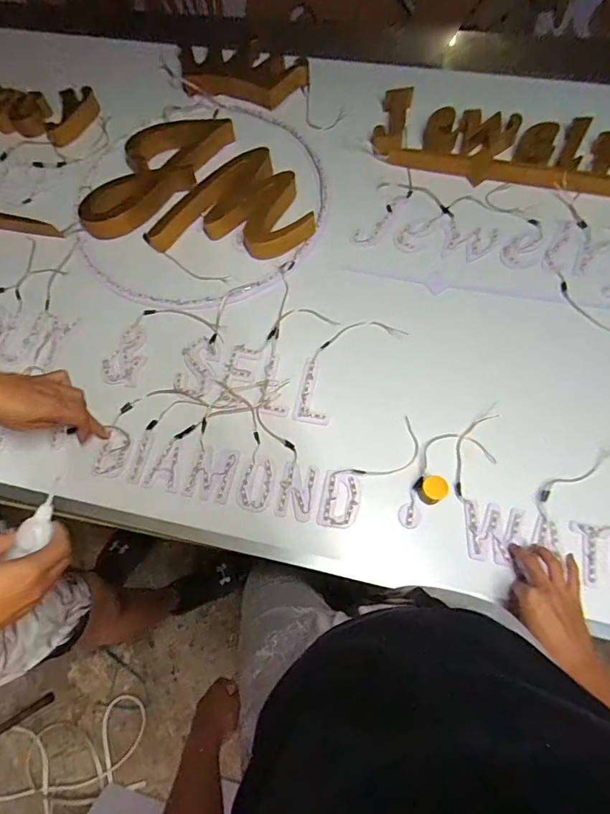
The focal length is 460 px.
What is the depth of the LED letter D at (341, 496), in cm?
66.0
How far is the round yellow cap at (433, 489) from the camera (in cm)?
64.3
